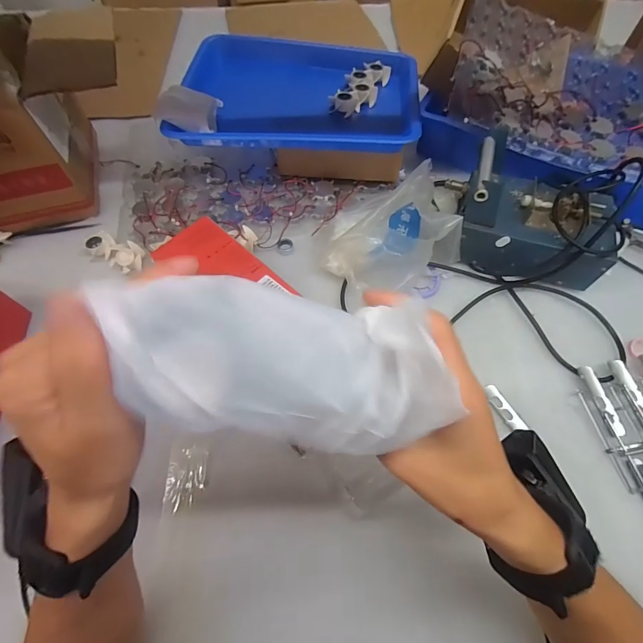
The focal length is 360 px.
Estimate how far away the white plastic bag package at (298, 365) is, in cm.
15.2
